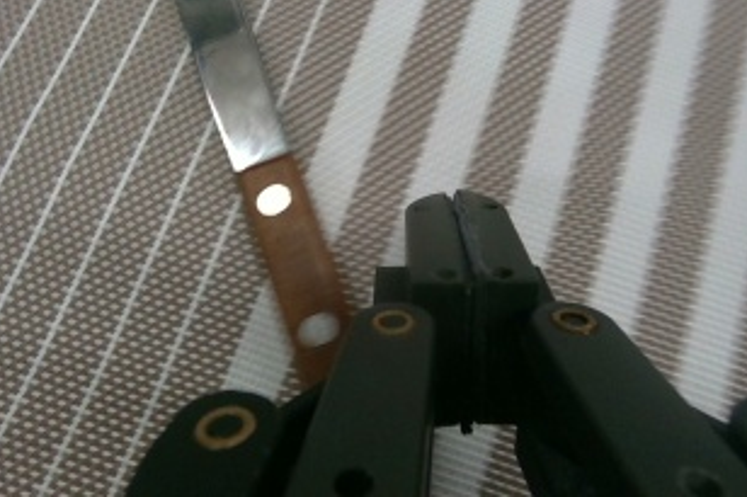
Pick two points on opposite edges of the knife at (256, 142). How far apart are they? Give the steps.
True size ~ 1.2 cm
Endpoints: (229, 151), (282, 134)
Size in pixels = sqrt((282 - 229)**2 + (151 - 134)**2) = 56 px
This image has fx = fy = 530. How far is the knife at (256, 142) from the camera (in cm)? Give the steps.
Depth = focal length * true size / size in pixels = 530 * 1.2 / 56 = 11.4 cm
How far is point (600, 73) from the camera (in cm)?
13.3
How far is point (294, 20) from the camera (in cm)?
13.0
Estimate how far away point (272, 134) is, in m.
0.118
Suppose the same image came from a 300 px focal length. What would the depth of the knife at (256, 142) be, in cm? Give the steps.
Depth = focal length * true size / size in pixels = 300 * 1.2 / 56 = 6.4 cm
